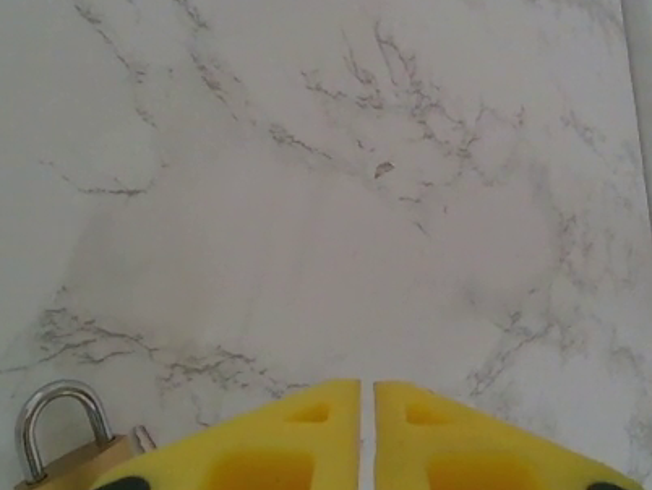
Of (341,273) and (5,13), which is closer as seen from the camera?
(5,13)

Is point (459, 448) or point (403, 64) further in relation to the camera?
point (403, 64)

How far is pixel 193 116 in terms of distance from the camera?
18.9 centimetres

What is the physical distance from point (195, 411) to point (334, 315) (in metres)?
0.065

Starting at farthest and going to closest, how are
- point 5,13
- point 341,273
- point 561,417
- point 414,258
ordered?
1. point 561,417
2. point 414,258
3. point 341,273
4. point 5,13

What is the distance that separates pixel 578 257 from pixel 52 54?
35.7cm

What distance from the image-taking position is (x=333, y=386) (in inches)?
3.47

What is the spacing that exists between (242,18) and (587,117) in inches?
13.54

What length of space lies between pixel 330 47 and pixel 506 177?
151mm

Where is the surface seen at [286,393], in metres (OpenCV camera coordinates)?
(-0.012, 0.047, 0.207)

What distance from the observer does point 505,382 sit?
32.0 cm

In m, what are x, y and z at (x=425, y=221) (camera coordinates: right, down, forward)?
(0.044, -0.010, 0.279)

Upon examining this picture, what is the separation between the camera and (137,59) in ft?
0.578

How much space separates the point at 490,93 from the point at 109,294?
0.249 meters

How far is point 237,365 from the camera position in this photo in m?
0.193

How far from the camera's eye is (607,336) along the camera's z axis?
0.447 metres

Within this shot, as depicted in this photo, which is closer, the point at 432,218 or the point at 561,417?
the point at 432,218

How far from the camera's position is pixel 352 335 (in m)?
0.234

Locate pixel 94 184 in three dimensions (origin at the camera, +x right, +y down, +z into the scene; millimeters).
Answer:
(-58, -16, 163)

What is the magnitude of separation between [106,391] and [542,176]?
11.99 inches

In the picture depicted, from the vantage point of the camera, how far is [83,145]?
0.162 meters

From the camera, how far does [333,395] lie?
0.086 meters

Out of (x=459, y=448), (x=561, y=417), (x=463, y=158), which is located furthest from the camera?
(x=561, y=417)
